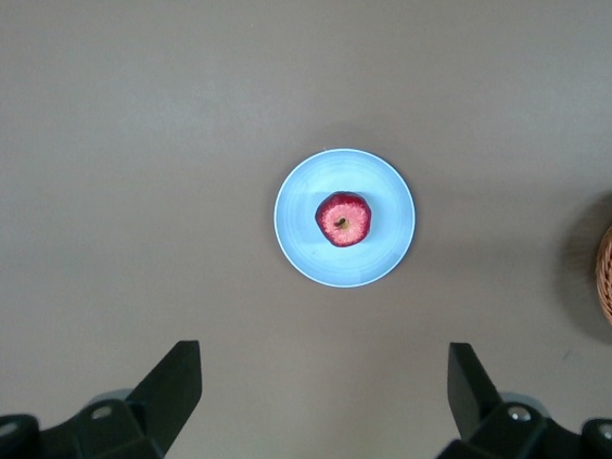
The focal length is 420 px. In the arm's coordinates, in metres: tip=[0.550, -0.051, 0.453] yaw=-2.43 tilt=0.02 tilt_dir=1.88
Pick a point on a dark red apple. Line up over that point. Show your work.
Dark red apple: pixel (343, 218)
Spot straight below the gripper: (345, 225)
Offset right in the image ≈ -0.003 m
Offset up in the image ≈ 0.009 m
Image right, in the arm's axes = (cos(yaw), sin(yaw)) = (cos(-2.43), sin(-2.43)) = (-0.757, -0.653)
Image up, in the arm's axes = (-sin(yaw), cos(yaw)) = (0.653, -0.757)
Move = offset right × image right + offset up × image up = -0.003 × (-0.757, -0.653) + 0.009 × (0.653, -0.757) = (0.008, -0.005) m
New position = tip + move = (0.550, -0.051) + (0.008, -0.005) = (0.558, -0.056) m
Length of the move = √(0.008² + (-0.005)²) = 0.009 m
Lined up before moving (within 0.02 m)? 0.009 < 0.02, so yes
